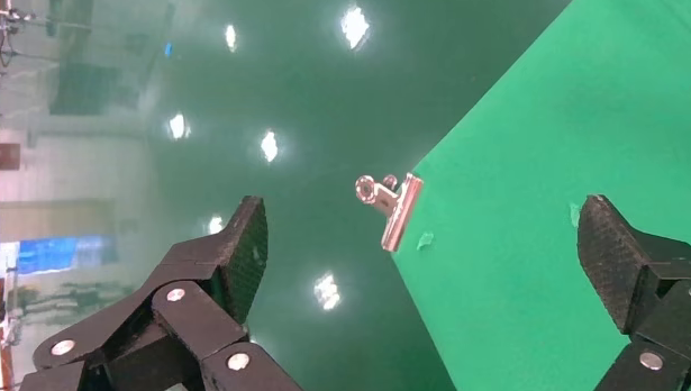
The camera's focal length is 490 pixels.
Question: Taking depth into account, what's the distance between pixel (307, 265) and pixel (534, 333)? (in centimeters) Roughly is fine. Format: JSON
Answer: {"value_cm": 29}

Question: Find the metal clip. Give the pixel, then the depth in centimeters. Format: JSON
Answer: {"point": [393, 209], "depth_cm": 46}

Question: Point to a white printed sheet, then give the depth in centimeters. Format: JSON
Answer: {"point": null, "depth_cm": null}

